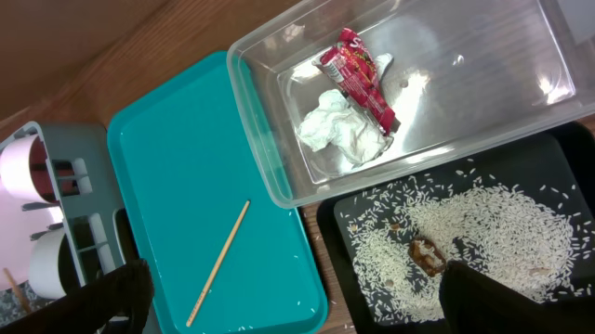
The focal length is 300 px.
### Please find the distance between the black tray at 548,158 and the gripper's fingertips. Tell me briefly.
From the fingertips, the distance to the black tray at 548,158 comes to 32.9 cm.

### How far is the fingertip position from the teal tray at 189,175? Tell me briefly.
The teal tray at 189,175 sits 41.6 cm from the gripper's fingertips.

